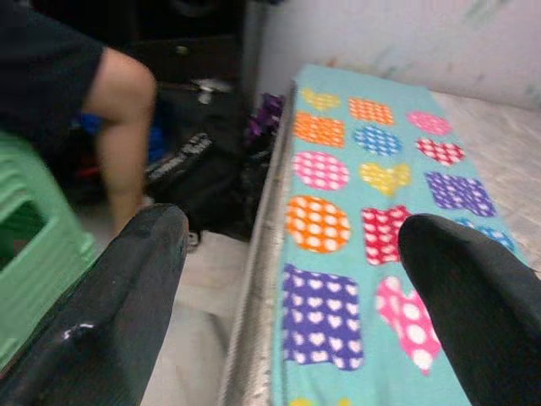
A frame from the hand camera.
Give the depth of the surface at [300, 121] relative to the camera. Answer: 89.3 cm or so.
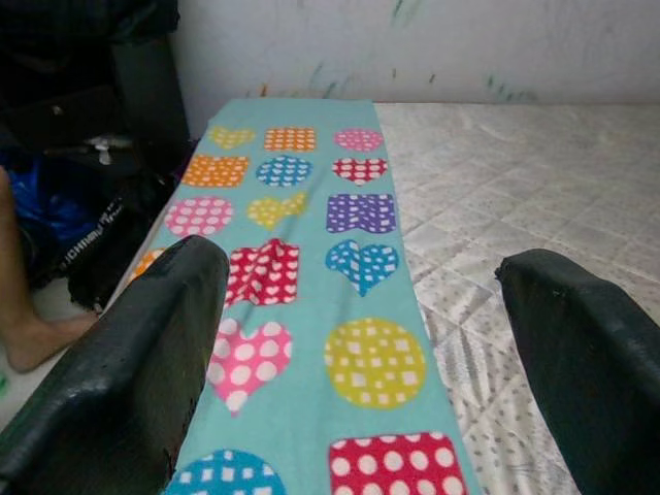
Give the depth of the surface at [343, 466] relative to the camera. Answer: 43.6 cm or so.
